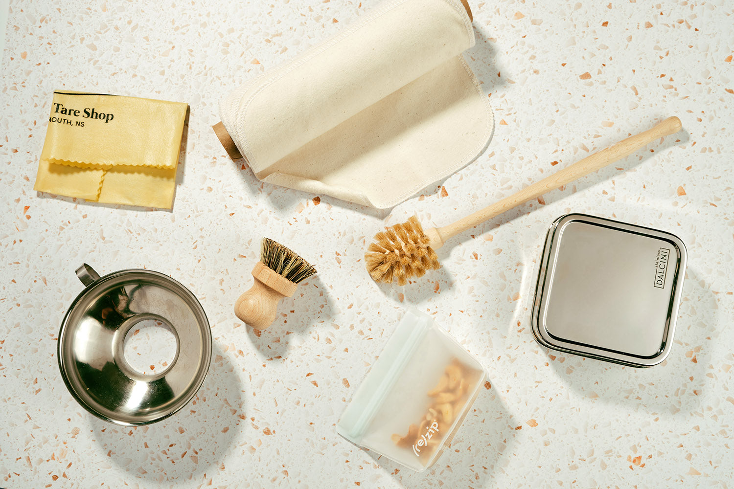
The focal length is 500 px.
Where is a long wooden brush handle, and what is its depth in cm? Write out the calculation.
Pixel: (564, 176)
Endpoints: (441, 235), (679, 121)
Size in pixels = √((679 - 441)² + (235 - 121)²) = 264 px
Actual size ≈ 23.9 cm
Distance = focal length × actual size / size in pixels = 500 × 23.9 / 264 = 45.3 cm
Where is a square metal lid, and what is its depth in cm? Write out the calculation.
Pixel: (609, 290)
Endpoints: (541, 258), (674, 321)
Size in pixels = √((674 - 541)² + (321 - 258)²) = 147 px
Actual size ≈ 12.8 cm
Distance = focal length × actual size / size in pixels = 500 × 12.8 / 147 = 43.5 cm
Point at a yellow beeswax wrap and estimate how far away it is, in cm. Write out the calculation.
Pixel: (112, 149)
Endpoints: (43, 147), (178, 150)
Size in pixels = √((178 - 43)² + (150 - 147)²) = 135 px
Actual size ≈ 12.7 cm
Distance = focal length × actual size / size in pixels = 500 × 12.7 / 135 = 47.0 cm
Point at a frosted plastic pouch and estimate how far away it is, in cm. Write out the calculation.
Pixel: (414, 395)
Endpoints: (380, 454), (447, 335)
Size in pixels = √((447 - 380)² + (454 - 335)²) = 137 px
Actual size ≈ 12.1 cm
Distance = focal length × actual size / size in pixels = 500 × 12.1 / 137 = 44.2 cm
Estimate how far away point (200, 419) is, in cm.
46.8
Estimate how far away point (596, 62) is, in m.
0.480
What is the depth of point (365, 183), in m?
0.478
